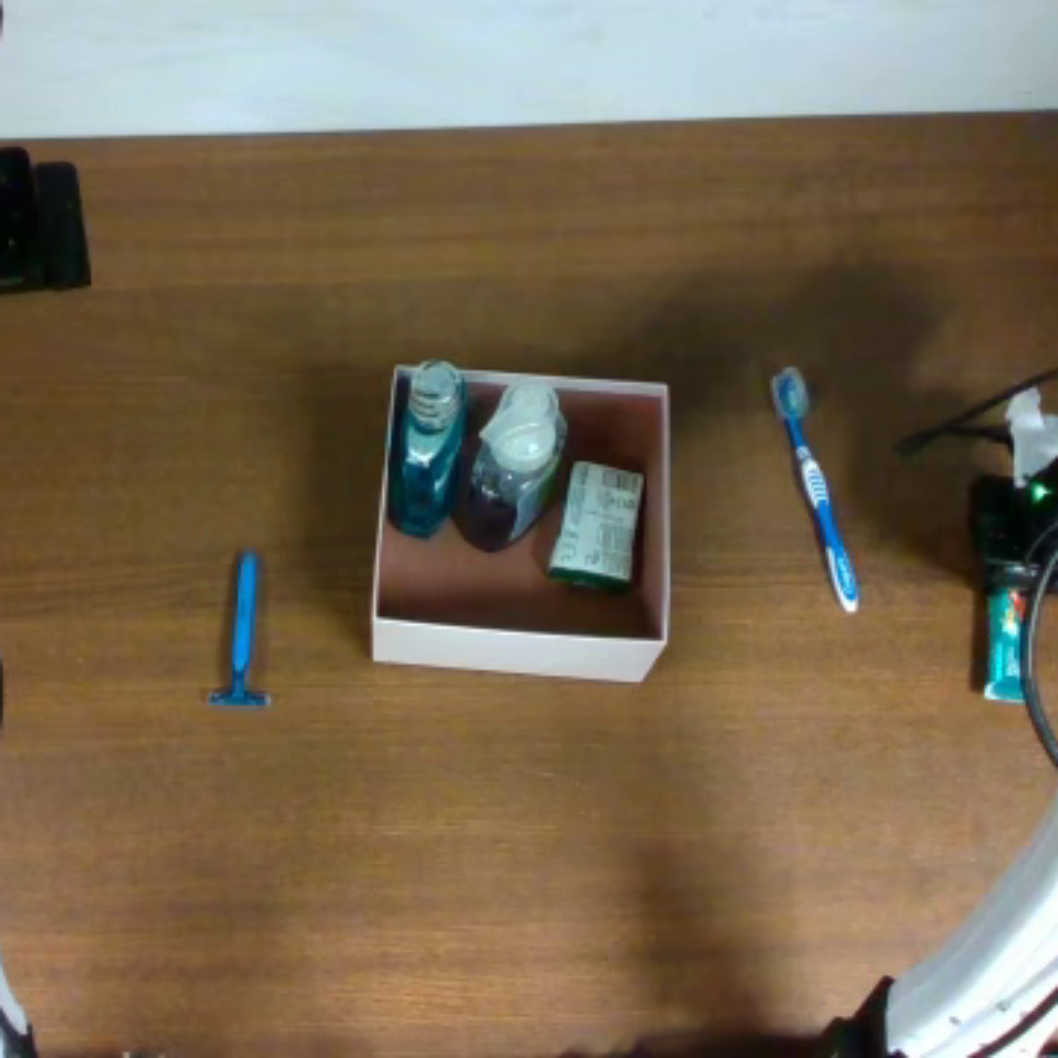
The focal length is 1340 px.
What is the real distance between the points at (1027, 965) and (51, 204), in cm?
59.8
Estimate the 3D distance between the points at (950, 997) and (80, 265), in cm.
56.2
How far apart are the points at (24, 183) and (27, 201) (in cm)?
0.9
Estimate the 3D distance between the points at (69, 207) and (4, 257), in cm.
4.8
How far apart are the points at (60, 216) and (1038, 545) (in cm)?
62.9
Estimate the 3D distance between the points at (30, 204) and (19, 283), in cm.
4.0
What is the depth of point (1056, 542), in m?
0.84
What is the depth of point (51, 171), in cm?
69.7
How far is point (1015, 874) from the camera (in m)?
0.63
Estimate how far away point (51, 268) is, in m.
0.69
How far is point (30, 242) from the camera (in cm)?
66.5
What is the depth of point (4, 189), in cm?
66.7
